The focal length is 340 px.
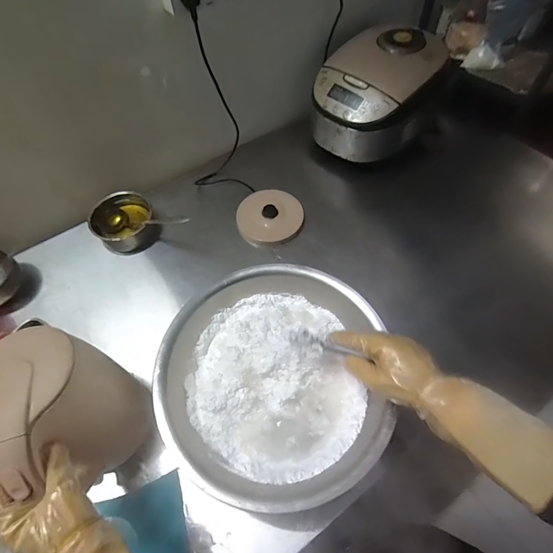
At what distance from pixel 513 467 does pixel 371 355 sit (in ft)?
0.57

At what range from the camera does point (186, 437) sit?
1.645 ft

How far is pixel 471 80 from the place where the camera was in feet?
3.30

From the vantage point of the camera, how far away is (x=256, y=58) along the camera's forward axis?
0.75 meters

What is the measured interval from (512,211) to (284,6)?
3.286ft

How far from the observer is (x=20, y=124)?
2.396 ft

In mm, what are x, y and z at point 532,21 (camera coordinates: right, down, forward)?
(791, -786, 1049)

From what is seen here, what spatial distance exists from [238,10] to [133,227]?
1.630 feet

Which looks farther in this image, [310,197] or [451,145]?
[451,145]

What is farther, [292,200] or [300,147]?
[300,147]

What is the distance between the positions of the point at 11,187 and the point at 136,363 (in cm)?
49.5

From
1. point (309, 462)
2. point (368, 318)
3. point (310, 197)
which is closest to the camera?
point (309, 462)

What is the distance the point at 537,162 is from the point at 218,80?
0.93 m

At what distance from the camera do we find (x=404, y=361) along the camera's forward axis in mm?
415

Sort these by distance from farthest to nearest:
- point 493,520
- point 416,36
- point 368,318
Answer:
1. point 416,36
2. point 493,520
3. point 368,318

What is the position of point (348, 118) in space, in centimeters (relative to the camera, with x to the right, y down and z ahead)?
(16.5, -36.6, 78.5)

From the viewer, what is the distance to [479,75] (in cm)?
100.1

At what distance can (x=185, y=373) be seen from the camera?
580mm

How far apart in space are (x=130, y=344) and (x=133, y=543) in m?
0.32

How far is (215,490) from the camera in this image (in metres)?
0.45

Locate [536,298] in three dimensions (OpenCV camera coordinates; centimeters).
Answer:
(105.0, 8.9, 137.2)

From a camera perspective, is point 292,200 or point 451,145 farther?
point 451,145

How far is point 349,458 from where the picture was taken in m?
0.48
